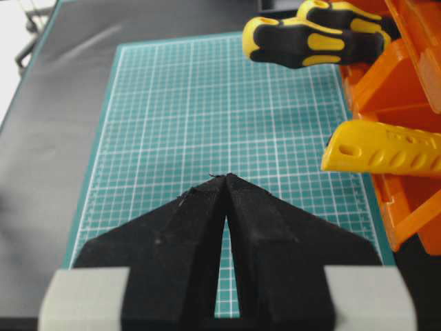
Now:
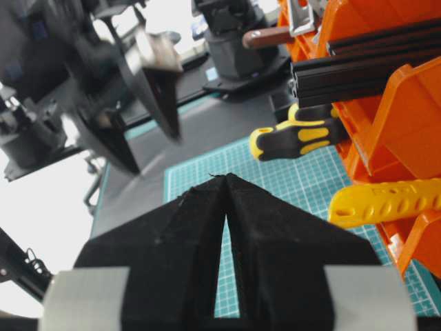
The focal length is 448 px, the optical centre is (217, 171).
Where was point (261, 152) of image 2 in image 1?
[257, 48]
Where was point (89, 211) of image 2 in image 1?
[19, 71]
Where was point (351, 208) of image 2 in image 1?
[357, 148]
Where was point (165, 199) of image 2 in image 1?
[111, 79]
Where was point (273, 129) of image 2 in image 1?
[278, 22]
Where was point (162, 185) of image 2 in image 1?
[111, 62]
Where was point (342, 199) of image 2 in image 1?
[349, 134]
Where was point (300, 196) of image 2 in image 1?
[267, 116]
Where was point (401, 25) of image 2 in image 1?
out of view
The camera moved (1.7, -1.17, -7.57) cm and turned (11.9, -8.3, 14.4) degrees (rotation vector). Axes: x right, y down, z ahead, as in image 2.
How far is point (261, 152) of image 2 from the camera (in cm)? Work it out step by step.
In image 1: (257, 48)
Lens distortion: small
Without the rotation = (257, 48) rotated by (-11.9, 8.3, -14.4) degrees = (300, 128)
Disparity in x = 300 − 261 = 39 px
Pixels from centre = 300 − 217 = 83 px
Depth = (focal length × move right − pixels from centre × move ahead) / disparity = (448 × 1.7 − 83 × (-7.57)) / 39 = (761.6 − (-628.31)) / 39 = 1389.91 / 39 = 35.6 cm
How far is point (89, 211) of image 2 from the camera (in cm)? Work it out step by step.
In image 1: (19, 71)
Lens distortion: small
Without the rotation = (19, 71) rotated by (-11.9, 8.3, -14.4) degrees = (88, 208)
Disparity in y = 208 − 211 = -3 px, too small to triangulate
Depth by eye ≈ 75.6 cm
